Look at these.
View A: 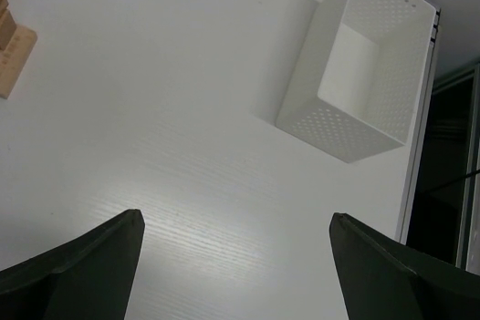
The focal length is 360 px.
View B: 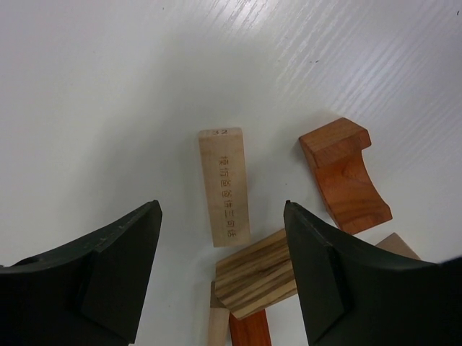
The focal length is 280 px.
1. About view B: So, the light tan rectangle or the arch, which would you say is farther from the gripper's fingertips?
the arch
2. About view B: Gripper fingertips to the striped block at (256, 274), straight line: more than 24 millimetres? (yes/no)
yes
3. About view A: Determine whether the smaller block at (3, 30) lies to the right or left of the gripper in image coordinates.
left
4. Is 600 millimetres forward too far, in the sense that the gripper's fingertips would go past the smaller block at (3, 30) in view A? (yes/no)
yes
